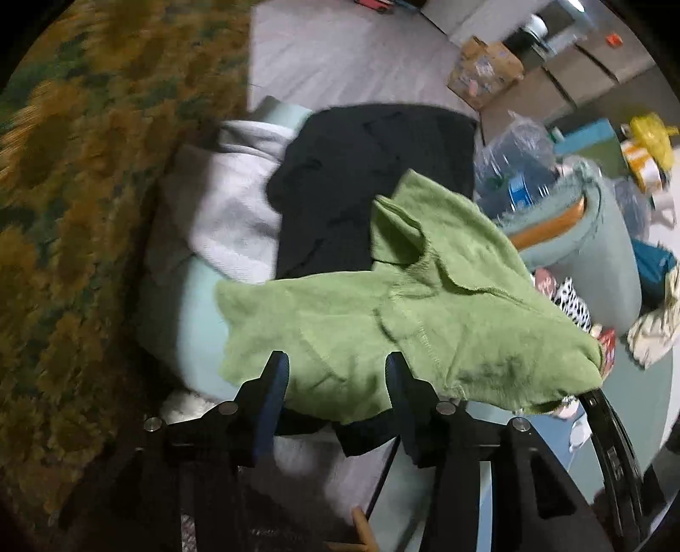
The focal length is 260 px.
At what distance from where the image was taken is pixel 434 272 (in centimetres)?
16.6

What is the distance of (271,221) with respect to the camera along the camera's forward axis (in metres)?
0.25

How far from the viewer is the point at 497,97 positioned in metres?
1.08

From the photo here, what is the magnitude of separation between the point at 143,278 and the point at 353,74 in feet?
3.96

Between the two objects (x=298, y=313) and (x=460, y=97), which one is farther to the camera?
(x=460, y=97)

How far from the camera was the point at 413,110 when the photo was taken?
7.93 inches

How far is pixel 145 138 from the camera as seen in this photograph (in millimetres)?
166

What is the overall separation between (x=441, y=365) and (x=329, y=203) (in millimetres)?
146

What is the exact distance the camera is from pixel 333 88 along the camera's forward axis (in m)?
0.85

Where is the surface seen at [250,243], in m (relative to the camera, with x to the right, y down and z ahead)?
(-0.089, -0.046, 0.256)

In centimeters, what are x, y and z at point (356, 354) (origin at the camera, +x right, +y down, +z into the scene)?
(1.2, 4.2, 16.4)

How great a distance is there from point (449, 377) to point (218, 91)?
403 millimetres

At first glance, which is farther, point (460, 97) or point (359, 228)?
point (460, 97)

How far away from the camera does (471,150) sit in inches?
7.69

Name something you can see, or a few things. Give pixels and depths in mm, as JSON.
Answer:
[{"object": "green fleece garment", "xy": [425, 306], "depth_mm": 166}, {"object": "teal seat cushion", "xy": [199, 314], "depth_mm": 265}, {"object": "black garment", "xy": [374, 169], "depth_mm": 198}]

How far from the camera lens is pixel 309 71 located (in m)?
0.83

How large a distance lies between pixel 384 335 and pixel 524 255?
47.3 cm
